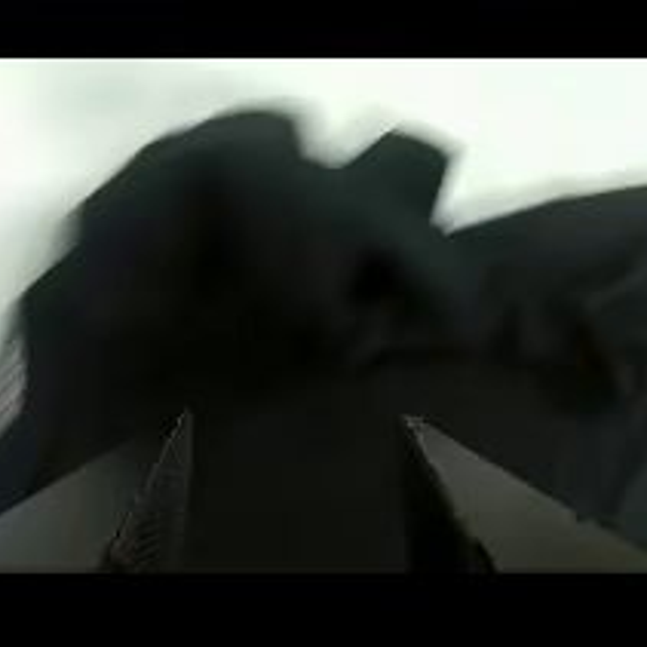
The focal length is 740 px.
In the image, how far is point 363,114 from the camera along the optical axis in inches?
14.13

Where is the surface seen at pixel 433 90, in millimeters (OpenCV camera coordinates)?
(58, -122, 388)

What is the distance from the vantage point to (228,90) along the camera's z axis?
0.31m

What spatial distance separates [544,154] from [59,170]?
0.967 feet

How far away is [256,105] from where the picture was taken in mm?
320

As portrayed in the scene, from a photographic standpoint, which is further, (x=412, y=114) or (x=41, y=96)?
(x=412, y=114)

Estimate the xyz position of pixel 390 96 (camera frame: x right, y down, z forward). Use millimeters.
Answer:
(34, -113, 369)

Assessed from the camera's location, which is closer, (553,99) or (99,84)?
(99,84)

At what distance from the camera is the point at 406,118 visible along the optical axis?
0.38 m

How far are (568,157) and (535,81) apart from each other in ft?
0.18

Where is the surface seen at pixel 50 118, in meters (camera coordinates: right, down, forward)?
(-0.099, -0.075, 0.266)

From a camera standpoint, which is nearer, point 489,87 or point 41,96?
point 41,96

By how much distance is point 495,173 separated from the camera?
16.59 inches

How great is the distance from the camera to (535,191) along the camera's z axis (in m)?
0.45

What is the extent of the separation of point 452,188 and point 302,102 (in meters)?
0.11

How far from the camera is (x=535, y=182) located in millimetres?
444

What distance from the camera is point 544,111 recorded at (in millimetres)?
445

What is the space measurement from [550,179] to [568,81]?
0.06m

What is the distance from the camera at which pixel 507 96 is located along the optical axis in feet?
1.39
